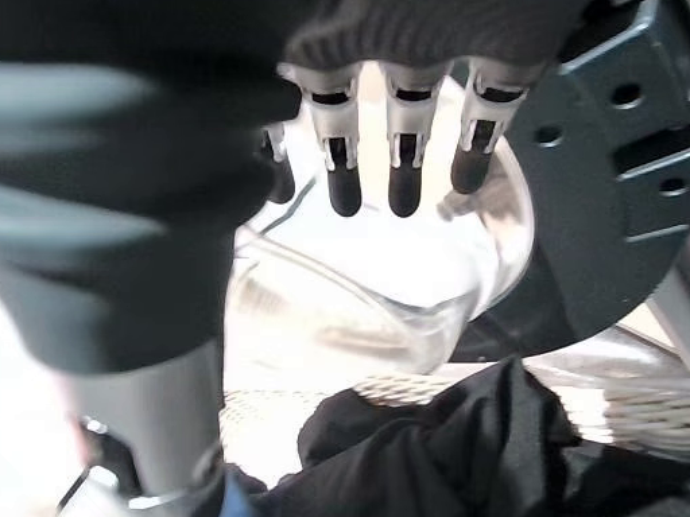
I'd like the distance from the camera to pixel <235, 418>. 38.3 centimetres
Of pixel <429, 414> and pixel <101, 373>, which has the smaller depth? Pixel <101, 373>
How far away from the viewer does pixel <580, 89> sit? 19.9 centimetres
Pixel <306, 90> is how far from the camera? 12.5 centimetres
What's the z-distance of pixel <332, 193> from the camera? 17.5 centimetres
